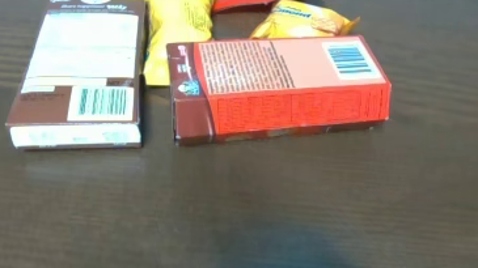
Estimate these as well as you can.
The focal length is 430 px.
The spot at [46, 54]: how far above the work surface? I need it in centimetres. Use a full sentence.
Relative to the work surface, the height of the spot at [46, 54] is 2.8 cm.
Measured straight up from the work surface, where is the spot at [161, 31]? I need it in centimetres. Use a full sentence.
The spot at [161, 31] is 3.1 cm above the work surface.
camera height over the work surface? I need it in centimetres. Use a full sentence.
The camera is 21.1 cm above the work surface.
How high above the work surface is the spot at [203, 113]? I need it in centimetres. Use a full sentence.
The spot at [203, 113] is 3.4 cm above the work surface.
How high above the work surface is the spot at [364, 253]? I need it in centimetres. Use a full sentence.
Relative to the work surface, the height of the spot at [364, 253] is 0.0 cm.
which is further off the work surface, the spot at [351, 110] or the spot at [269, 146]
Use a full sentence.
The one that's higher is the spot at [351, 110].
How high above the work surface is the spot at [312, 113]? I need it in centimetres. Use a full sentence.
Relative to the work surface, the height of the spot at [312, 113] is 2.7 cm.
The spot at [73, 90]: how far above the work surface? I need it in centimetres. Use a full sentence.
Relative to the work surface, the height of the spot at [73, 90] is 2.8 cm.
